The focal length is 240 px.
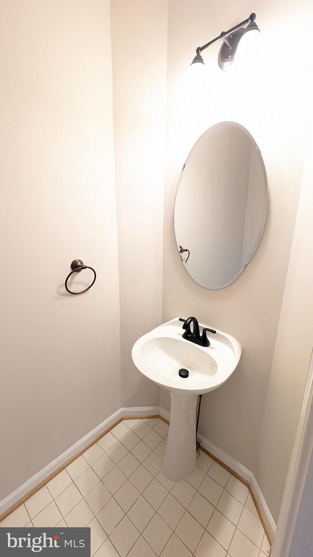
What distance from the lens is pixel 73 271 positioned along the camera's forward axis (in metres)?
1.21

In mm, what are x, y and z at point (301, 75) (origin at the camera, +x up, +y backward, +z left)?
(734, -851, -522)

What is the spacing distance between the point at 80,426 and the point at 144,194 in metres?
1.46

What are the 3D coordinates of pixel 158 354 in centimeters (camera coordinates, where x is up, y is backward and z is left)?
(-42, -131, -1)

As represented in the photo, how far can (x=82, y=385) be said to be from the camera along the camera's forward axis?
142cm

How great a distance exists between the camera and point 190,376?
1.20 metres

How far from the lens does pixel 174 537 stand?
110 centimetres

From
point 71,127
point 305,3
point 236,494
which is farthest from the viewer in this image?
point 236,494

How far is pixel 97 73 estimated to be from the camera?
3.70 feet

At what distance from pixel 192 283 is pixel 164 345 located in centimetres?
39

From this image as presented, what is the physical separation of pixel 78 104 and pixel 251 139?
0.80 meters

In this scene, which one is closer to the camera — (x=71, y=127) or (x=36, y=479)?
(x=71, y=127)

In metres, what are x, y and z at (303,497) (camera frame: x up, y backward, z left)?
(-0.53, -0.57, -0.35)

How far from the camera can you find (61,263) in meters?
1.18

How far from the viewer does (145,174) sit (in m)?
1.32

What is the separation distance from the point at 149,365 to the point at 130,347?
430 millimetres

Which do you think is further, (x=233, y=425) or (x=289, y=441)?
(x=233, y=425)

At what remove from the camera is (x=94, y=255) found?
131 centimetres

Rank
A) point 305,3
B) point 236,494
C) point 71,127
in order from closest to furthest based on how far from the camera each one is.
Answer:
point 305,3, point 71,127, point 236,494

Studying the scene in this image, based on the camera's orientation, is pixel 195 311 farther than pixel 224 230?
Yes

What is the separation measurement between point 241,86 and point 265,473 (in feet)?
5.83

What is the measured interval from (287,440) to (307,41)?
152 centimetres

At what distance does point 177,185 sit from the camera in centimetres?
130
